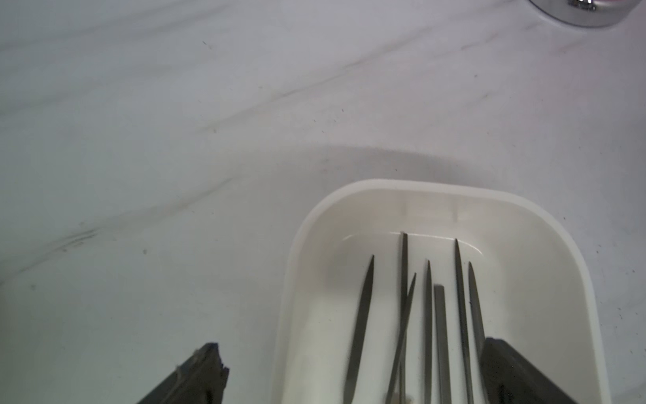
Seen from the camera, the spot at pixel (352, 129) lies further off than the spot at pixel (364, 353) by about 4.1cm.
